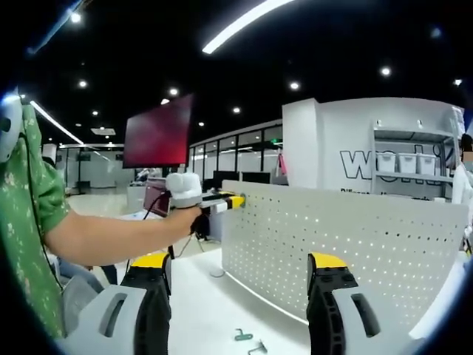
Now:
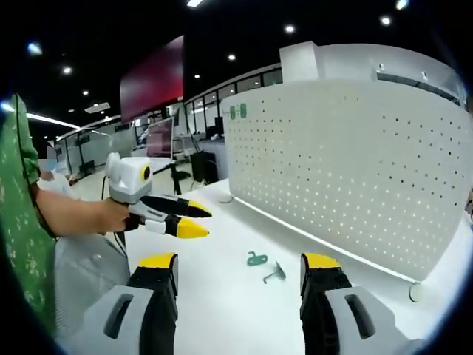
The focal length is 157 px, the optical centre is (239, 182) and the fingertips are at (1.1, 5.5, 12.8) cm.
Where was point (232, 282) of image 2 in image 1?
[220, 351]
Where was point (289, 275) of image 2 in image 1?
[270, 351]
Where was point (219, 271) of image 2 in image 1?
[208, 342]
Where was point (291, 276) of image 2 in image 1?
[272, 351]
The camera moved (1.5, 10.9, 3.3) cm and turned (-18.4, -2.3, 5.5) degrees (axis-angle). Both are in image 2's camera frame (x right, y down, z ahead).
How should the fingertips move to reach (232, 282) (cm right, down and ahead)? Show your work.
Match in image 1: (220, 351)
Lens distortion: too large to triangulate
Depth ≈ 26.5 cm
Right of the camera ≈ -1.3 cm
Down from the camera ≈ 19.7 cm
From the fingertips = (right, down, depth) - fingertips = (-1.3, 19.7, 26.5) - (1.1, 5.5, 12.8) = (-2.4, 14.2, 13.7) cm
Between the fingers? no
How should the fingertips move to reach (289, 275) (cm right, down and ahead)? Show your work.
Match in image 1: (270, 351)
Lens distortion: too large to triangulate
Depth ≈ 26.6 cm
Right of the camera ≈ 10.2 cm
Down from the camera ≈ 18.7 cm
From the fingertips = (right, down, depth) - fingertips = (10.2, 18.7, 26.6) - (1.1, 5.5, 12.8) = (9.1, 13.2, 13.8) cm
Between the fingers? no
